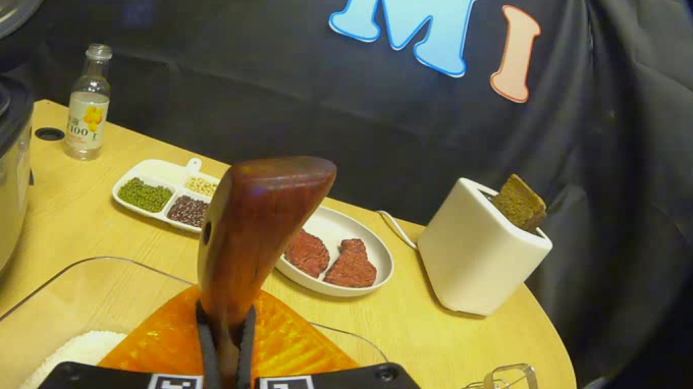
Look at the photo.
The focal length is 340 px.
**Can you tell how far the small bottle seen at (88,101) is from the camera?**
325 millimeters

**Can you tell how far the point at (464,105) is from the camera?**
802 millimeters

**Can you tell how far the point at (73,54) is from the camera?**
454 millimeters

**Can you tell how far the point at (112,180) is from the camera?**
375 millimeters

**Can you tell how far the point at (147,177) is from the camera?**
403 millimeters

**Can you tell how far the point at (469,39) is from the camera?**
725 millimeters

